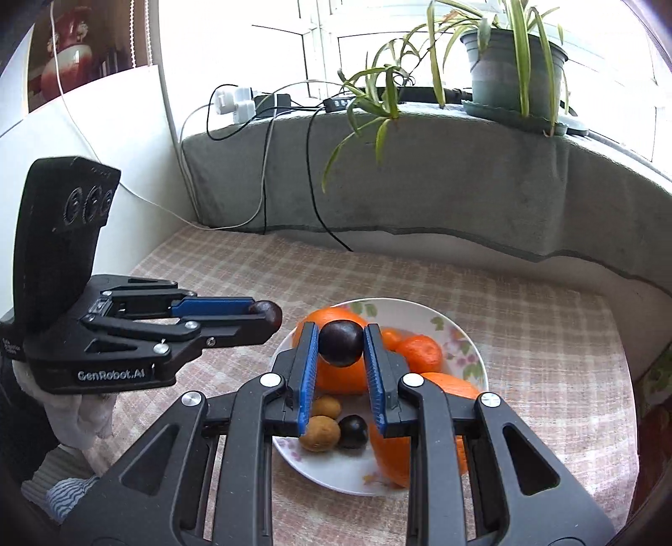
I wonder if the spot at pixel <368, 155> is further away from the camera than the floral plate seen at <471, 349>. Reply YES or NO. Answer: YES
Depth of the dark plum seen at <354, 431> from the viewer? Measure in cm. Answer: Estimated at 15.7 centimeters.
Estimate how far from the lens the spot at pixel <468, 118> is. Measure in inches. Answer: About 9.0 inches.
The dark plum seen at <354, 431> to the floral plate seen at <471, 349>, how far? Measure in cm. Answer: It comes to 11.7 centimeters.
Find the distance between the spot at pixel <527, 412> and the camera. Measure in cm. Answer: Somewhere near 15.6 centimeters.
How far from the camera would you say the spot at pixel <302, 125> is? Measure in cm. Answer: 31.5 centimeters from the camera.
